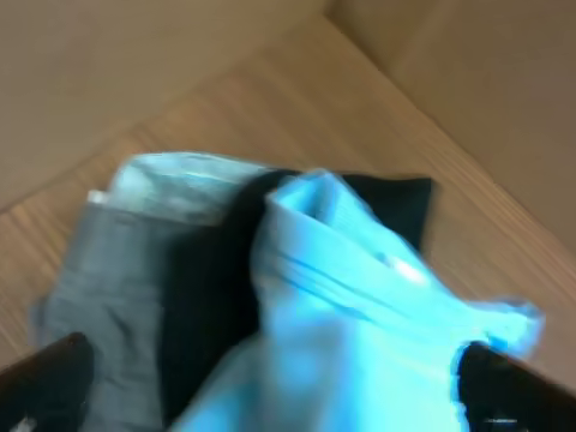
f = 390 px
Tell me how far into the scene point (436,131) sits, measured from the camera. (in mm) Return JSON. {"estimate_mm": 457}
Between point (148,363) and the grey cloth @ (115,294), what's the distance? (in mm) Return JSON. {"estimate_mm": 42}
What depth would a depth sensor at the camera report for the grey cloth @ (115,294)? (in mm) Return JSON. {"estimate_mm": 212}
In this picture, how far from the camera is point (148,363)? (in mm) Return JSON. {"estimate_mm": 214}
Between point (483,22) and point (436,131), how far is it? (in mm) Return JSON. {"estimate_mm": 130}
